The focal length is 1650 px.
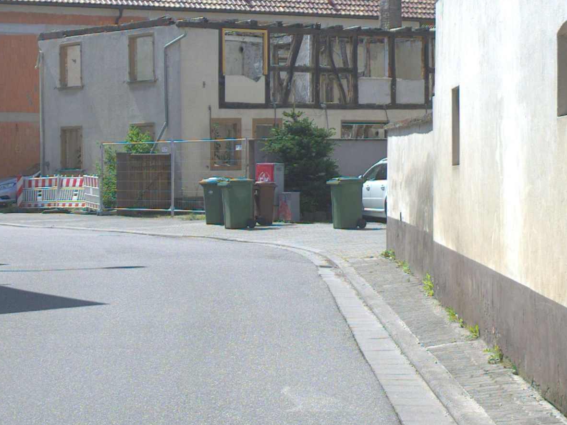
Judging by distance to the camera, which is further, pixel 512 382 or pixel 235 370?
pixel 235 370

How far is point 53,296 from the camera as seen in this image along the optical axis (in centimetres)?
1782

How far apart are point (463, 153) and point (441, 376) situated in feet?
14.1

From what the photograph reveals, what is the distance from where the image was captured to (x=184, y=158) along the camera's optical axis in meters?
45.8

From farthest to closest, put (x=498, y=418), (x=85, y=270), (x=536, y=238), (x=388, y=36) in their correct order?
(x=388, y=36), (x=85, y=270), (x=536, y=238), (x=498, y=418)

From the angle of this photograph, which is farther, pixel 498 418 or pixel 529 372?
pixel 529 372

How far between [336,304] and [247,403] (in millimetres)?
6847

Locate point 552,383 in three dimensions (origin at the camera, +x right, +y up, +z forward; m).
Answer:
(1.61, -1.02, 9.91)

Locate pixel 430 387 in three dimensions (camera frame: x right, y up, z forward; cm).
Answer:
(98, -115, 1094)

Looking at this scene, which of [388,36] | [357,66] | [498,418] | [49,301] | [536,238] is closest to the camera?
[498,418]

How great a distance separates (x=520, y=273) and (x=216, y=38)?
3510cm

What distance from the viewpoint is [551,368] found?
32.7 feet

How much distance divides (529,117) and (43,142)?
153 ft

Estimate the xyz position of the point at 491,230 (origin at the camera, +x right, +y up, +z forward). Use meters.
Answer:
(1.61, -0.14, 12.78)

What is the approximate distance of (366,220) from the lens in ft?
114

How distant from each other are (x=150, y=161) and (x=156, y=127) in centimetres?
420

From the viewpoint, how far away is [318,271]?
21.5 meters

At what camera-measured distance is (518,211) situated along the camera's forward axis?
441 inches

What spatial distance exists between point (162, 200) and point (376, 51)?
10913mm

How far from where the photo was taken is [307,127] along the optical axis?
128 feet

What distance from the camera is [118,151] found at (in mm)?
45374

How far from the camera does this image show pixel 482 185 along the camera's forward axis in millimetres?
13386

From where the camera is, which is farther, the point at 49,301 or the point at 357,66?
the point at 357,66
